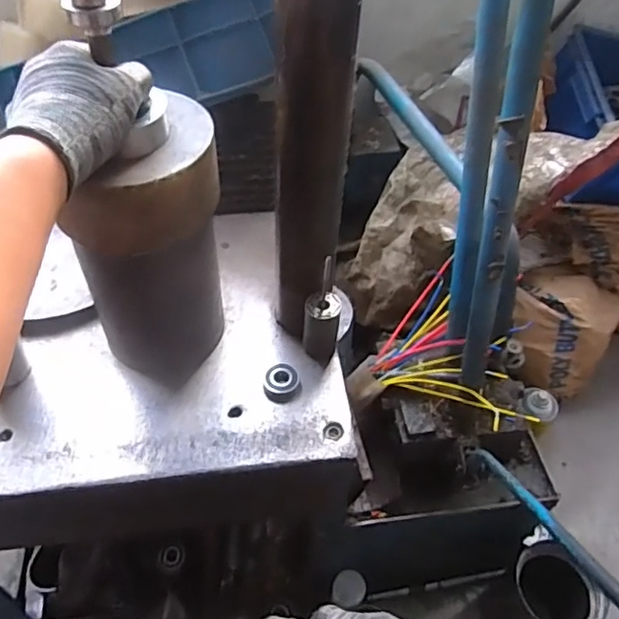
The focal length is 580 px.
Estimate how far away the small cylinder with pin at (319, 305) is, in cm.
61.6
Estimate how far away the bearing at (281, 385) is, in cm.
62.3
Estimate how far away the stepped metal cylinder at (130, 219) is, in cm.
57.3
